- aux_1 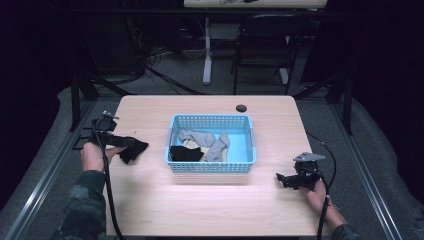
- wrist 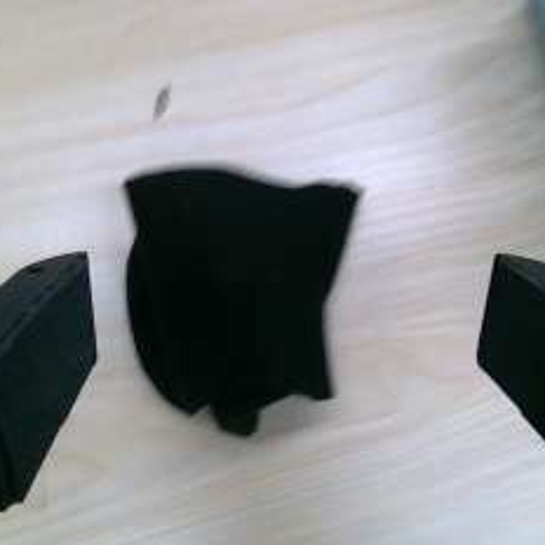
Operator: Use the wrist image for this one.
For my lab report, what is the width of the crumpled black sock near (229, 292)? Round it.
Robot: About 8 cm
